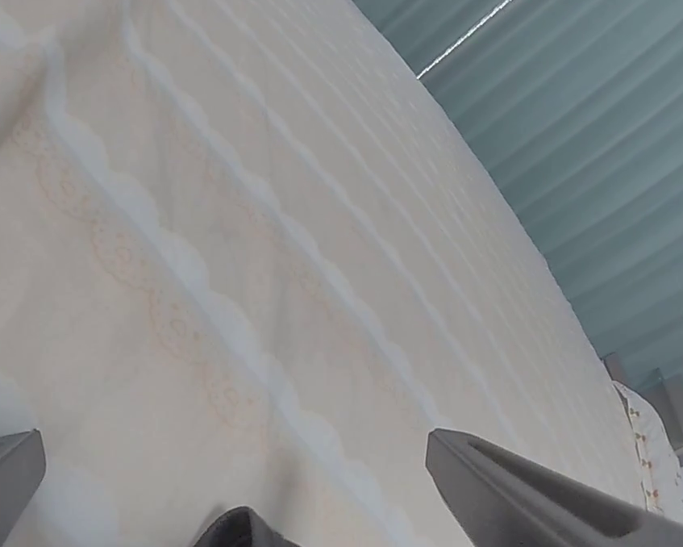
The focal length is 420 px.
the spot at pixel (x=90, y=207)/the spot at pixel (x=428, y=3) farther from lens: the spot at pixel (x=428, y=3)
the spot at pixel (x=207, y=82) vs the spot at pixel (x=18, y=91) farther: the spot at pixel (x=207, y=82)
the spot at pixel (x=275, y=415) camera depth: 0.15m
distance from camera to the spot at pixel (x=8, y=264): 0.09m
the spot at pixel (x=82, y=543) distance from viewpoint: 0.08m
